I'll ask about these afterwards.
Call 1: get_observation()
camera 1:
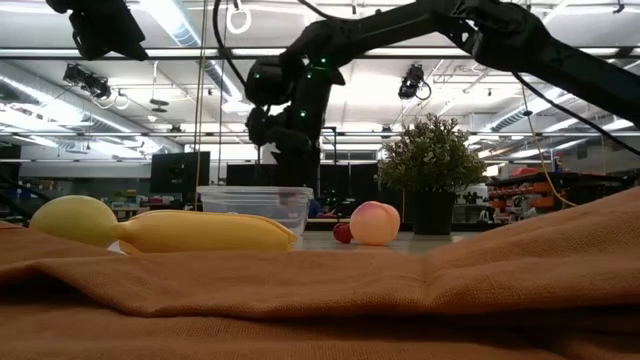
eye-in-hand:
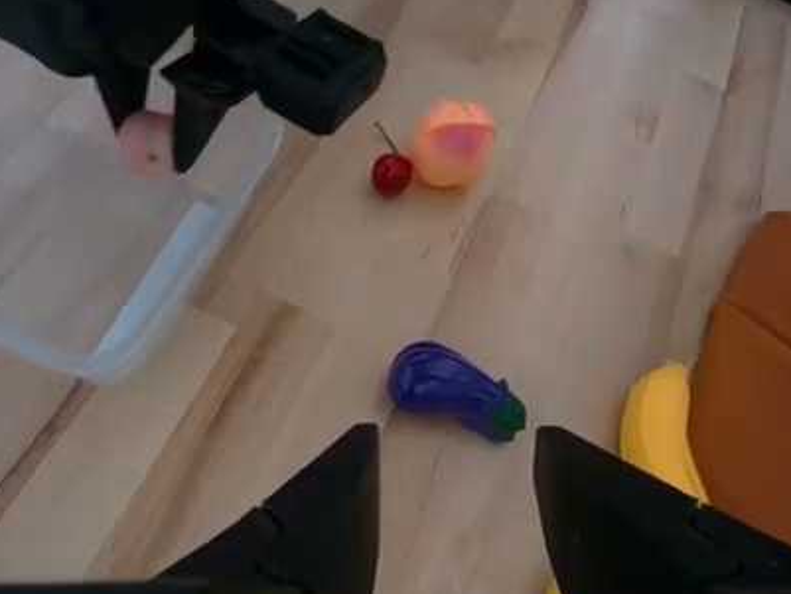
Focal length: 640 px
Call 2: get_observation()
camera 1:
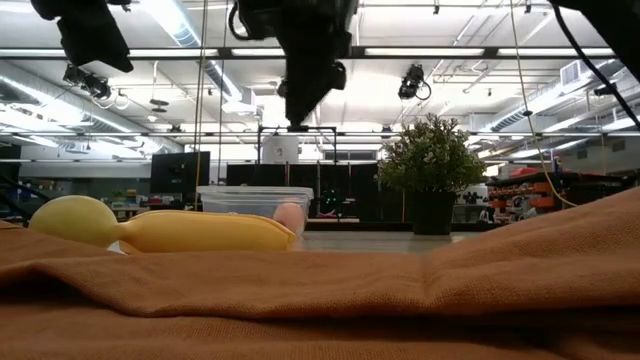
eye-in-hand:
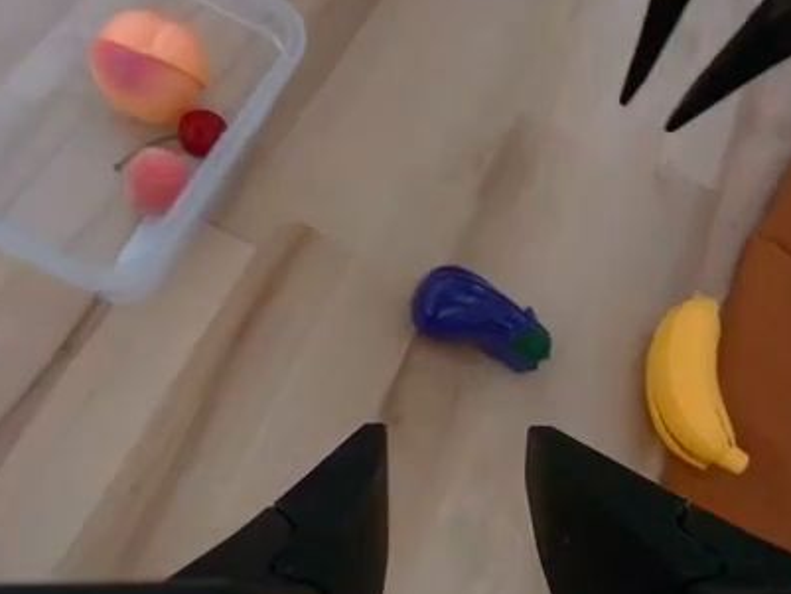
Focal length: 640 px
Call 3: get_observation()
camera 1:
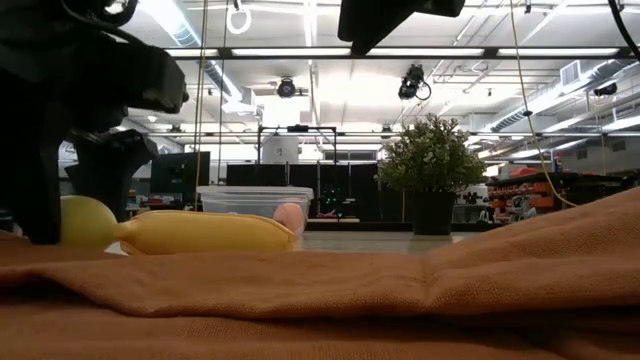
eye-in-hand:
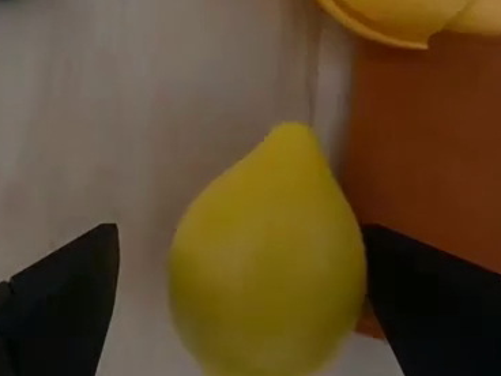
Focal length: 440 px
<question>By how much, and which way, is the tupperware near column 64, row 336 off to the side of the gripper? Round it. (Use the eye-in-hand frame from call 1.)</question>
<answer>Left: 18 cm</answer>
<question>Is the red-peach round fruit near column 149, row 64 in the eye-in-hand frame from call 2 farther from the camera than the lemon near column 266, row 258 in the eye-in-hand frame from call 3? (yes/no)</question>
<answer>Yes</answer>
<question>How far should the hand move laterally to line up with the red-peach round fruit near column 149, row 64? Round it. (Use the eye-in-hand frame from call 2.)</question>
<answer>Left: 13 cm</answer>
